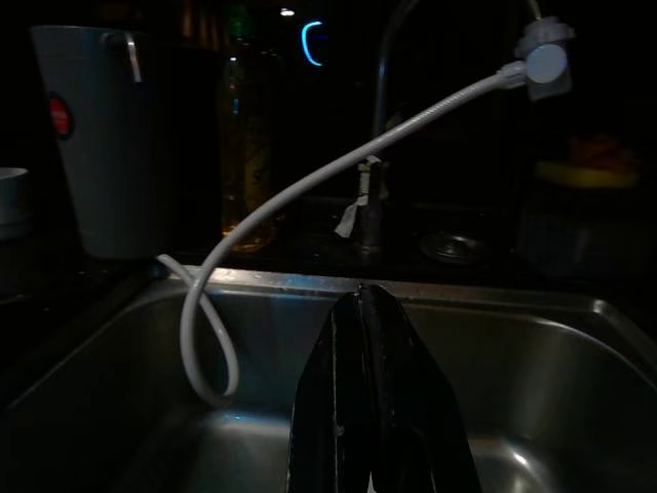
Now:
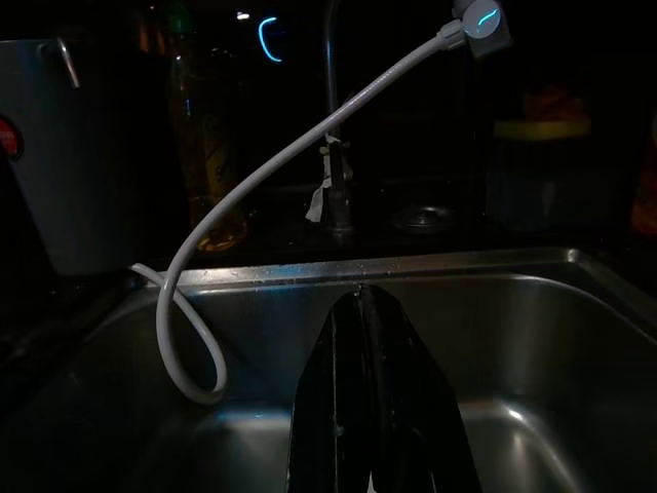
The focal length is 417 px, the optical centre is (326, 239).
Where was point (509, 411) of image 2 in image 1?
[514, 454]
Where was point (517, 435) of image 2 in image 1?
[519, 480]
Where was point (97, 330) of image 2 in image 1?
[118, 316]
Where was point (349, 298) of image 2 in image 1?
on the gripper
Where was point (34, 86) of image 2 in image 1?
[93, 72]
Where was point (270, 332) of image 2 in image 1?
[285, 340]
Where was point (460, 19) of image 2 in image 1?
[523, 60]
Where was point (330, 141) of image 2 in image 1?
[371, 160]
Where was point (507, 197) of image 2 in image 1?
[540, 239]
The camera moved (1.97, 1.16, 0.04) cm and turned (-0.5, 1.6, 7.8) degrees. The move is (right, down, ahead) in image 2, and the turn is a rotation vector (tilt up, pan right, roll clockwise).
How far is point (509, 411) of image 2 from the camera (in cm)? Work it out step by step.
In image 1: (514, 454)
Lens distortion: small
Without the rotation = (514, 454) rotated by (0.5, -1.6, -7.8) degrees = (526, 420)
Parallax in x = 526 − 509 = 17 px
Pixels from centre = 526 − 326 = 200 px
Depth = (focal length × move right − pixels from centre × move ahead) / parallax = (417 × 1.97 − 200 × 0.04) / 17 = (821.49 − 8) / 17 = 813.49 / 17 = 47.9 cm
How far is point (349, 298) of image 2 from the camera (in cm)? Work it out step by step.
In image 1: it moves with the camera, so can't triangulate
Depth by eye ≈ 9.3 cm
